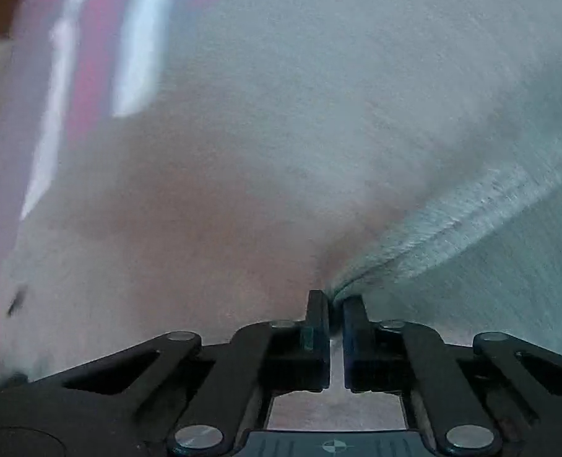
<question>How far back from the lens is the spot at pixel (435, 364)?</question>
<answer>7.9cm</answer>
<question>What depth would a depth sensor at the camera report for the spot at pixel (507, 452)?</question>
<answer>5.4cm</answer>
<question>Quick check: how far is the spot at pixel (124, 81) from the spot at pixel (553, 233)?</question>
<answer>31.9cm</answer>
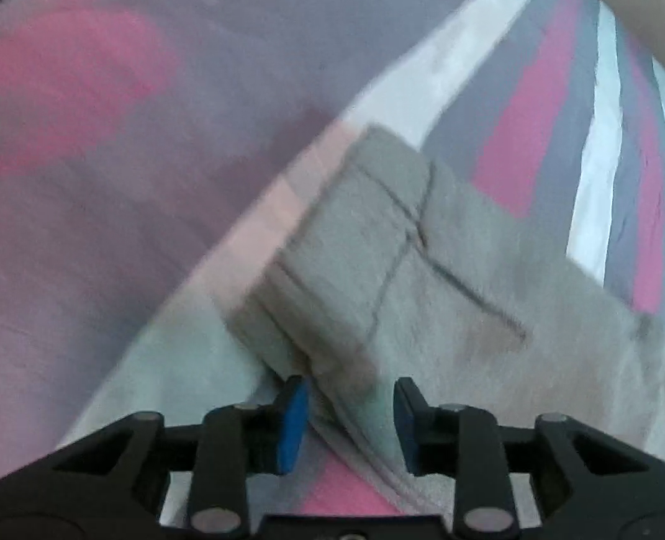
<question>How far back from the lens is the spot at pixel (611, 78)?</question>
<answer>63.8cm</answer>
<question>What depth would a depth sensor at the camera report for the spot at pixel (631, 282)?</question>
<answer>40.1cm</answer>
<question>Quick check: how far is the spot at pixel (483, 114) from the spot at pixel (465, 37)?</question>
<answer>11.7cm</answer>
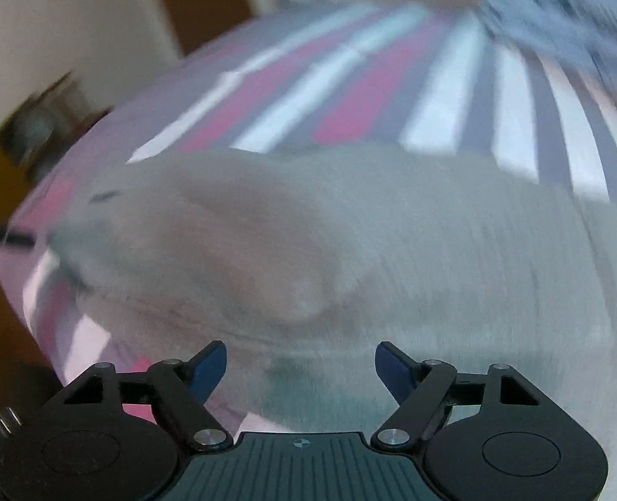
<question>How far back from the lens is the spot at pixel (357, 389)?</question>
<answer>17.6cm</answer>
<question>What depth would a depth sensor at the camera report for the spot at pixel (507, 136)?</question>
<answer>29.2cm</answer>
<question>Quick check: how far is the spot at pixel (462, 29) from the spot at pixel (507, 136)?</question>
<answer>50.8cm</answer>
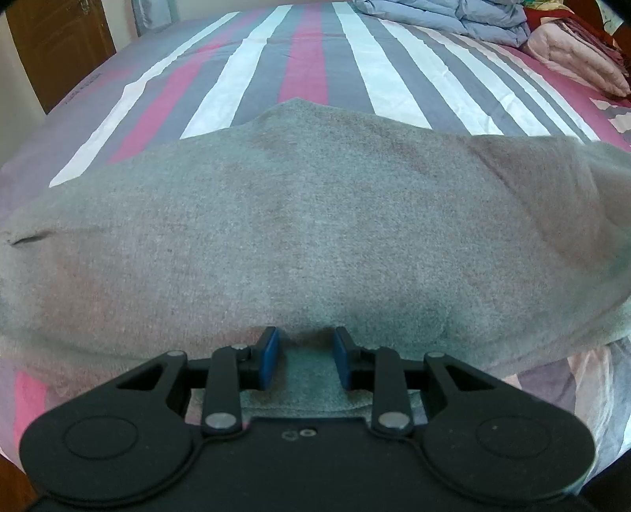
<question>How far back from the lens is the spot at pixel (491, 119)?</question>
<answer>28.9cm</answer>
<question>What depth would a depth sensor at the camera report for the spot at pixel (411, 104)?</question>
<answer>29.5cm</answer>
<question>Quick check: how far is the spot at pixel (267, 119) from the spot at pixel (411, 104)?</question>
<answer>17.8cm</answer>
